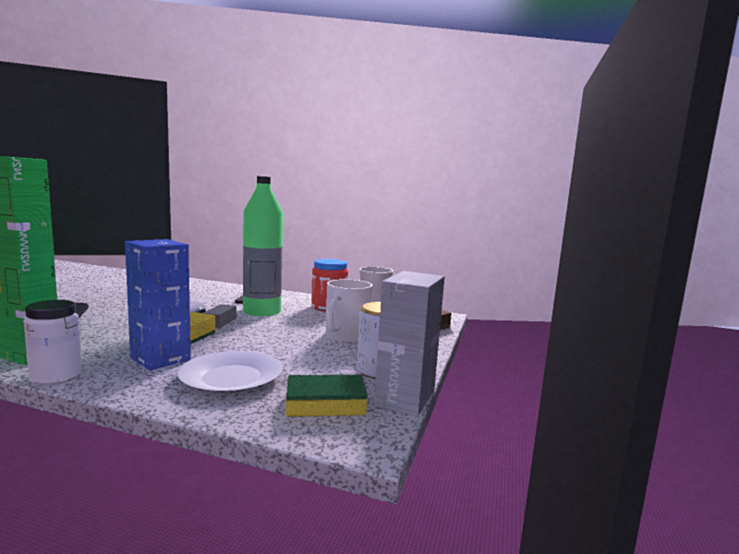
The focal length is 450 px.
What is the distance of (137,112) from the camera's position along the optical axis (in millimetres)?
901

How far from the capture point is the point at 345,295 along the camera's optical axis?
86.6 cm

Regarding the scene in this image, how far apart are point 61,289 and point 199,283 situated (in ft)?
1.103

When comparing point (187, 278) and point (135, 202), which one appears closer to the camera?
point (187, 278)

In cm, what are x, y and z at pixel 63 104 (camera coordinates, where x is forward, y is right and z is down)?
(85.8, -58.4, -32.9)

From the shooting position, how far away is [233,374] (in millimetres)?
693

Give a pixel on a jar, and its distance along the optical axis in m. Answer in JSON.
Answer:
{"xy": [53, 342], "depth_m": 0.618}

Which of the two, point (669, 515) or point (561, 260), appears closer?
point (561, 260)

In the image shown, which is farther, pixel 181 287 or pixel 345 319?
pixel 345 319

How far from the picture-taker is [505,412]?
2.458 metres

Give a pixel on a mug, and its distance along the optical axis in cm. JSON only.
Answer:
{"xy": [345, 307], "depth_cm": 87.0}

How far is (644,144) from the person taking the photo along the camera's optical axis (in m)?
0.441

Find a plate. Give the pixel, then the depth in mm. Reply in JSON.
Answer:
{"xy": [230, 370], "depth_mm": 706}

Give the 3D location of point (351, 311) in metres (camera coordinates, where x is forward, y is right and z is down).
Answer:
(0.872, -0.035, 0.067)

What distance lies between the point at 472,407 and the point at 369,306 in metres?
1.970

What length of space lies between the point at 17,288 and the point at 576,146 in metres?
1.070

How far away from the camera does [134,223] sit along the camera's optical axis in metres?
0.938

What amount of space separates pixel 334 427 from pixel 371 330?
178mm

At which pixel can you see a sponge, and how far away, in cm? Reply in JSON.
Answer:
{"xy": [326, 395], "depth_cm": 58.4}

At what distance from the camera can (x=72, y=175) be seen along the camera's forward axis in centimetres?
88.6

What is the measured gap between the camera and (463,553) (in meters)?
1.471
